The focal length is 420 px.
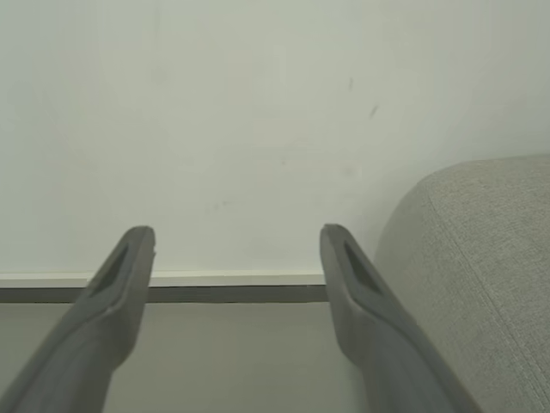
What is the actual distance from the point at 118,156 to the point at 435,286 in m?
0.46

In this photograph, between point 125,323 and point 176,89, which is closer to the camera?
point 125,323

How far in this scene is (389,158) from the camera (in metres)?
0.59

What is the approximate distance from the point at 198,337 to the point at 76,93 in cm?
41.5

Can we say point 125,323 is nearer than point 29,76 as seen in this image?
Yes

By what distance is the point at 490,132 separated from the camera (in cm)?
56.3

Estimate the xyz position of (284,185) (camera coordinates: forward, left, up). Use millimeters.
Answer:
(616, -12, 32)

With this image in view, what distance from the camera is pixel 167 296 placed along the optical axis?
0.74 meters

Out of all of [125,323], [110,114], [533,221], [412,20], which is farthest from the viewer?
[110,114]

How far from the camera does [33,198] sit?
650 mm

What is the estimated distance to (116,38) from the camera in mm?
522

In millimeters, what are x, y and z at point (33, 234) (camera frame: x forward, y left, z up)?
(688, 411, -46)

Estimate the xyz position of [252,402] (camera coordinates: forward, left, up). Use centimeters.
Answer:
(57.7, 3.2, -27.5)

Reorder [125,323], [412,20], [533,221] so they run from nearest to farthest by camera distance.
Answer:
1. [125,323]
2. [533,221]
3. [412,20]

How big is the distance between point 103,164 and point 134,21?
0.21 m

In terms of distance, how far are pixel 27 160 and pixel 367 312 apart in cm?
66.8

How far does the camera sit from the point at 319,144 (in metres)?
0.58

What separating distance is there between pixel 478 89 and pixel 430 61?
72 mm

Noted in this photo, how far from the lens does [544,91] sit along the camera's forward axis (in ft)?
1.75

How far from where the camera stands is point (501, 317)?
0.926 ft

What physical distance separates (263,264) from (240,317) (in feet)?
0.34

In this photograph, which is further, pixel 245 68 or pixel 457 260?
pixel 245 68

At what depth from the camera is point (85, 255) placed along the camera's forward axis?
0.71 metres
